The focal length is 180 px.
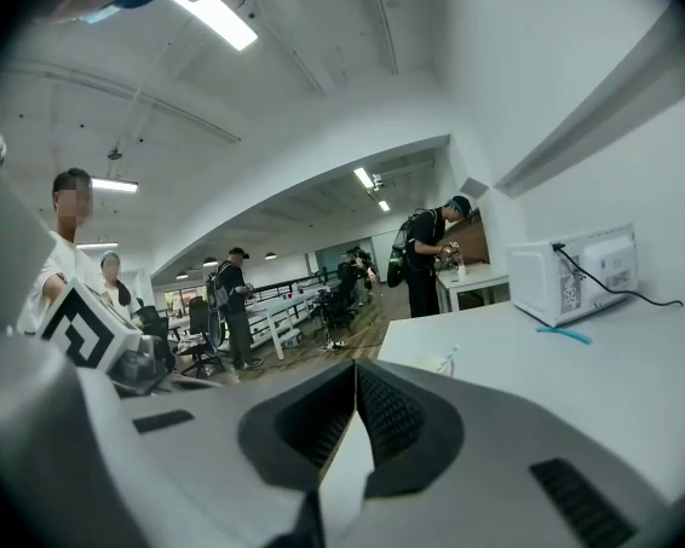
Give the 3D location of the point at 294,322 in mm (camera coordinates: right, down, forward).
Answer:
(-1065, 1075, 3948)

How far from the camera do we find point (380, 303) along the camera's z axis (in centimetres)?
442.7

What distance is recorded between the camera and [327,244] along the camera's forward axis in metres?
4.646

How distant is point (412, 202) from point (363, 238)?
5.346 feet

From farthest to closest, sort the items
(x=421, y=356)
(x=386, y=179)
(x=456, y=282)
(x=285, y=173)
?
1. (x=386, y=179)
2. (x=285, y=173)
3. (x=456, y=282)
4. (x=421, y=356)

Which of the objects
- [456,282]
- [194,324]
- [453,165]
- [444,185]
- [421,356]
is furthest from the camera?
[444,185]

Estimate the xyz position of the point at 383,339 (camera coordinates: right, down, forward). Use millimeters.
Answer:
(550, 900, 2394)

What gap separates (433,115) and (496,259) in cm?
159.3

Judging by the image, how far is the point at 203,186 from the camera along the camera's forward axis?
108.69 inches

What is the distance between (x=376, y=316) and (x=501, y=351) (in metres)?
3.189

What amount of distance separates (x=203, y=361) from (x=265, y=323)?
1.354 m

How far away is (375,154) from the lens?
5.500 feet

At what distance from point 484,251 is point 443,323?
2.163 m

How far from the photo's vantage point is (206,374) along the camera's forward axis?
2.137 meters

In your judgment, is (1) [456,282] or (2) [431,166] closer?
(1) [456,282]

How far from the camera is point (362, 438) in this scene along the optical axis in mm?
256

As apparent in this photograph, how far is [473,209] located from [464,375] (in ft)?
7.617

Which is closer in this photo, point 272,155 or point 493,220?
point 493,220

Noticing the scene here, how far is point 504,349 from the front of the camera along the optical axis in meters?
0.365

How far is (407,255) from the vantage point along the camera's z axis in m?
1.690

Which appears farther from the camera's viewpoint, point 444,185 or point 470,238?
point 444,185

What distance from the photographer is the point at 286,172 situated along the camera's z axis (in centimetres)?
206.8

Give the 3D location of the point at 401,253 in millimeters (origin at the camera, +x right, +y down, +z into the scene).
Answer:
(591, -207, 1777)
